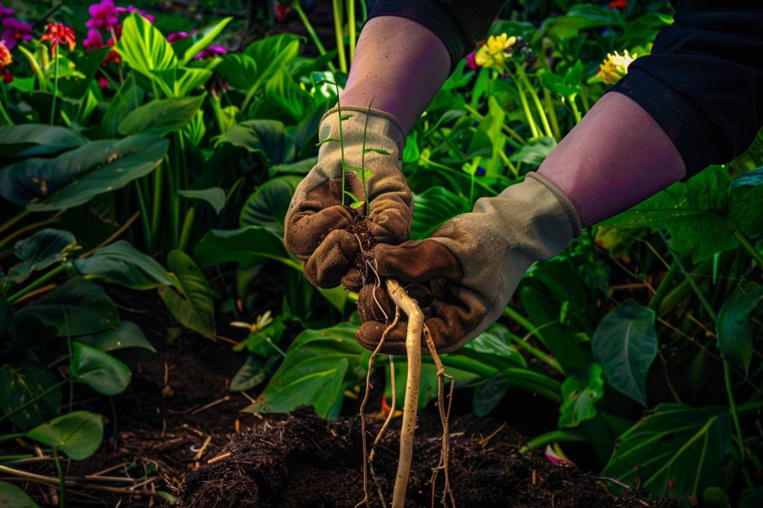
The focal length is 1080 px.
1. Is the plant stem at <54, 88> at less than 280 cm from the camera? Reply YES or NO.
YES
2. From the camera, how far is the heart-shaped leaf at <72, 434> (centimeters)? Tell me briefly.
The heart-shaped leaf at <72, 434> has a depth from the camera of 113.5 cm.
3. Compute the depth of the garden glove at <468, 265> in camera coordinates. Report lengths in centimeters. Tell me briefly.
The garden glove at <468, 265> lies at roughly 90.6 cm from the camera.
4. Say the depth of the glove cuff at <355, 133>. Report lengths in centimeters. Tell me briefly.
Along the camera's viewing axis, the glove cuff at <355, 133> is 98.0 cm out.
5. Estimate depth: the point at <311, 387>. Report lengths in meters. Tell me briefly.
The depth of the point at <311, 387> is 1.298 m.
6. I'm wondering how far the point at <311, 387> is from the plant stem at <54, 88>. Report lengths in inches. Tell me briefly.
From the plant stem at <54, 88> to the point at <311, 387> it is 23.6 in.
